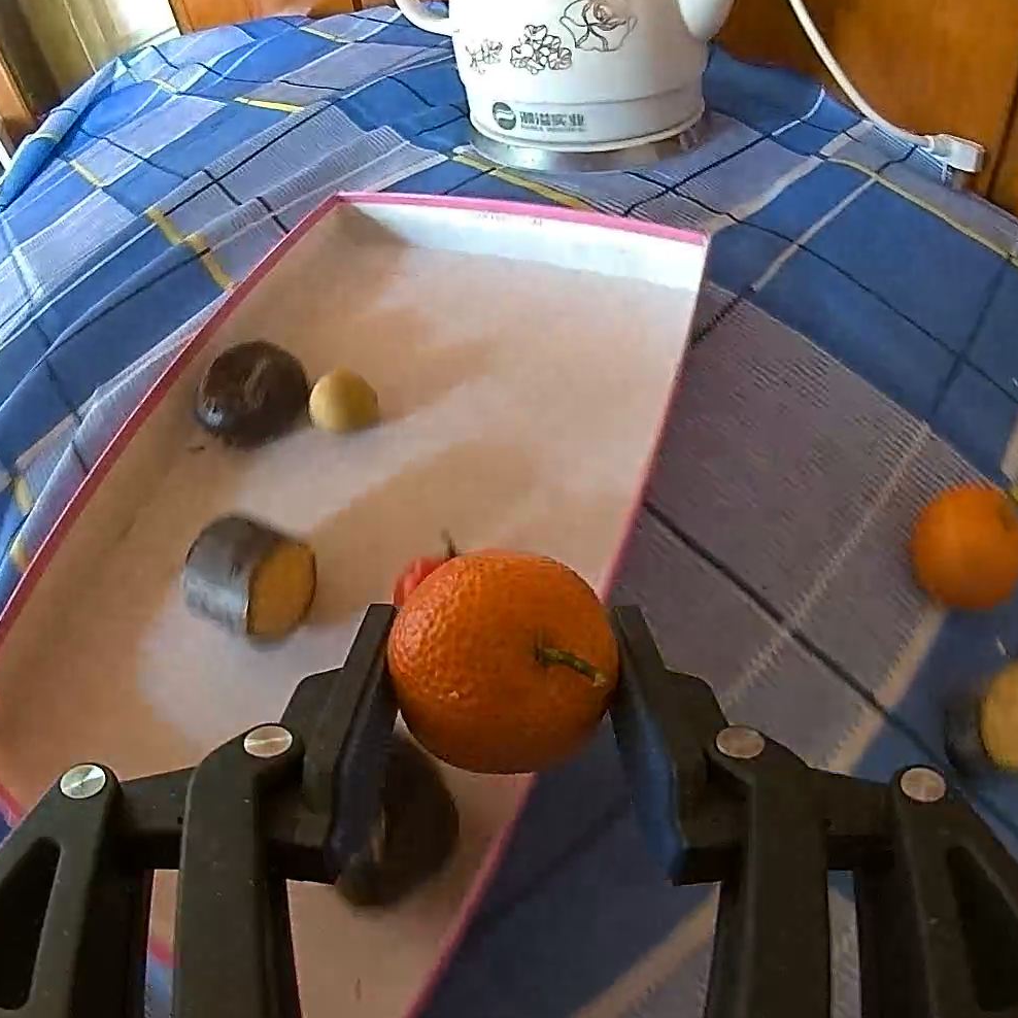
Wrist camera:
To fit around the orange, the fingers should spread 38 mm.
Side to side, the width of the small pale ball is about 26 mm.
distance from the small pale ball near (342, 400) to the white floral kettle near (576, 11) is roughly 223 mm
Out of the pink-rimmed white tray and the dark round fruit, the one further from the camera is the pink-rimmed white tray.
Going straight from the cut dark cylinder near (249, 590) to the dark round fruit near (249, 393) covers 92 mm.
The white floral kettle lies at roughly 257 mm from the camera.
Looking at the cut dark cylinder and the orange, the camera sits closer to the orange.
